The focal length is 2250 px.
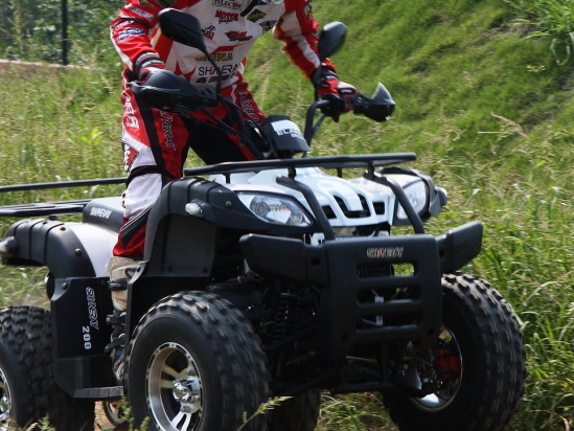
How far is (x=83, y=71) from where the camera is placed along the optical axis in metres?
23.0

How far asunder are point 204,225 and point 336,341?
0.87m

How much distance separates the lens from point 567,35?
695 inches

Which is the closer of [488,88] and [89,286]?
[89,286]

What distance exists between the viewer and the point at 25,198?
14958 millimetres

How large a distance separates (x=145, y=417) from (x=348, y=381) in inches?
28.5

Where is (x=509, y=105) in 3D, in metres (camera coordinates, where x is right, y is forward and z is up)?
(1.70, 17.11, 0.84)

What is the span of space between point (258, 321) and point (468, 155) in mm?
8928

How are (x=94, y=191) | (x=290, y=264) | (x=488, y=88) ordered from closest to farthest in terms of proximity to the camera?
(x=290, y=264), (x=94, y=191), (x=488, y=88)

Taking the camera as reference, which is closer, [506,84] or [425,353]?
[425,353]

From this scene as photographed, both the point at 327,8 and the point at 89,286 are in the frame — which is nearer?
the point at 89,286

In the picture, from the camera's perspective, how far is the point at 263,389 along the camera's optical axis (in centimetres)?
704

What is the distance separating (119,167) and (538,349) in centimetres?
626

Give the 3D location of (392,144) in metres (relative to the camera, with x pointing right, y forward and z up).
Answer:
(0.81, 17.19, 0.54)

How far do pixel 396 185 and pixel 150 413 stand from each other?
1.20 m

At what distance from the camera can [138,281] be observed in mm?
8206

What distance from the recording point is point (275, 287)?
25.0 ft

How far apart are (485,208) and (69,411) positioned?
12.9ft

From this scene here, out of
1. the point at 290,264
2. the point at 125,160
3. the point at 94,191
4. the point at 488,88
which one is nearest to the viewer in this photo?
the point at 290,264

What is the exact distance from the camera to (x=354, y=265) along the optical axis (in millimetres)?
7168

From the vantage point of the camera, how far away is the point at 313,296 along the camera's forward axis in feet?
24.6

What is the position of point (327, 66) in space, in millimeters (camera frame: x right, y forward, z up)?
(169, 9312, 616)

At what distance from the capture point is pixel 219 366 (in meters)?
6.96
